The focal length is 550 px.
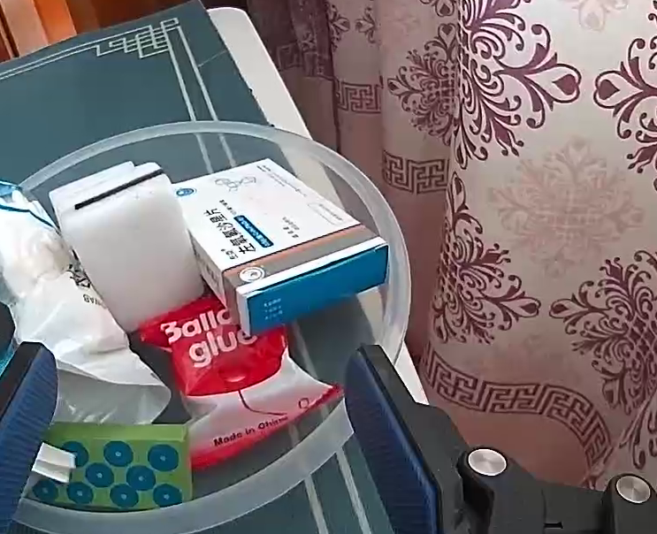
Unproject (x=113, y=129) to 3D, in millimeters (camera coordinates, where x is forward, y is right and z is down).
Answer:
(359, -153, -99)

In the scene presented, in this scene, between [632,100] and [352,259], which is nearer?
[352,259]

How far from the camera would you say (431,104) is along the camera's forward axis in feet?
1.851

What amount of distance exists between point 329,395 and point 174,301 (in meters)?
0.072

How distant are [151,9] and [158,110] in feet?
1.242

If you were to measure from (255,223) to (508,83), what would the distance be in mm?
145

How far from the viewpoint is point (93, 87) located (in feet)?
1.329

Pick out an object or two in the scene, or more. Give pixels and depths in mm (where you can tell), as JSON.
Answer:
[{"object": "white box", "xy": [126, 247], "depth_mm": 199}, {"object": "clear round plastic bowl", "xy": [383, 229]}, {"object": "red balloon-glue pack", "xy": [241, 370], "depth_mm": 192}, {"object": "green dotted box", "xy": [122, 463], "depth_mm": 158}, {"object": "medicine carton", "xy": [286, 247], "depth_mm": 205}, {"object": "patterned curtain", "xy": [639, 141], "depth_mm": 246}]

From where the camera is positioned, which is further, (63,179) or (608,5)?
(63,179)

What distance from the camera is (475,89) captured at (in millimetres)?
271

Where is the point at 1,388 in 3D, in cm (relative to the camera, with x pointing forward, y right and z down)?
(8.6, -5.9, 2.5)

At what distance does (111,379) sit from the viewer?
165 millimetres

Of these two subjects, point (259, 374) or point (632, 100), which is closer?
point (259, 374)

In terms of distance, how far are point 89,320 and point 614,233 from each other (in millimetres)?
281

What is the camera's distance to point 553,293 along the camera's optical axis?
1.095ft

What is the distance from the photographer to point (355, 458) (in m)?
0.200

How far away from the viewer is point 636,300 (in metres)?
0.314

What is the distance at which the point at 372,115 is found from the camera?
0.780 metres
